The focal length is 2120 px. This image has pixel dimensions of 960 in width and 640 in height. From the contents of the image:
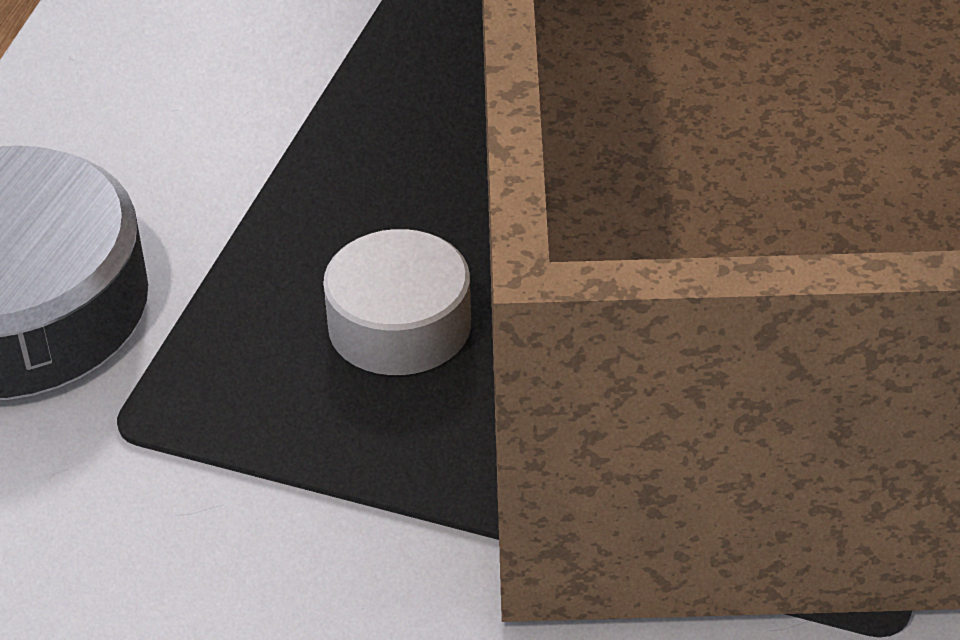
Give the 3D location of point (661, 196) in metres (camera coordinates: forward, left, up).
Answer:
(0.686, -0.059, 0.040)

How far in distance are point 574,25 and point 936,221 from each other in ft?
0.507

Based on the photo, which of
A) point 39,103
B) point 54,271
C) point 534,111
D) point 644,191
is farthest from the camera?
point 39,103

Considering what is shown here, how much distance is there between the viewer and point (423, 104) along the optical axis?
72.7cm

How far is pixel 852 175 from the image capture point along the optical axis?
692mm

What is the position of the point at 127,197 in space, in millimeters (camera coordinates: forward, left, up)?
(652, 109, 38)

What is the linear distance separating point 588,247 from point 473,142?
67mm

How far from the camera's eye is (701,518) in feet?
1.775

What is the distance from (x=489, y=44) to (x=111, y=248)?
0.145m

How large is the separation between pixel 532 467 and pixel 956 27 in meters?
0.304

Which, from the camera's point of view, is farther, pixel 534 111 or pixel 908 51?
pixel 908 51

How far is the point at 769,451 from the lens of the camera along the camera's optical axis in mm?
523

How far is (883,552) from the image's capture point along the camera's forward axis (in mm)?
552

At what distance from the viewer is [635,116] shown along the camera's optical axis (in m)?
0.716

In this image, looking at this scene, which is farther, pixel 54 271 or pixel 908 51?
pixel 908 51

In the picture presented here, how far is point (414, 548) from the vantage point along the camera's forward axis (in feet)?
1.942

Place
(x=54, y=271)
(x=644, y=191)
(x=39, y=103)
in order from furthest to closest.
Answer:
(x=39, y=103) > (x=644, y=191) > (x=54, y=271)

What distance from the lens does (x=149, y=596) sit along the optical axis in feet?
1.910

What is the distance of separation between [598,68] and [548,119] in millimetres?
33

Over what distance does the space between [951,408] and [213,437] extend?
0.220m

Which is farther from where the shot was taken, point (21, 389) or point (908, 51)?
point (908, 51)

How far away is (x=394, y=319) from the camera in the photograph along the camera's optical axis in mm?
623

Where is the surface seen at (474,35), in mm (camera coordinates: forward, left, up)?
(754, 2, 101)
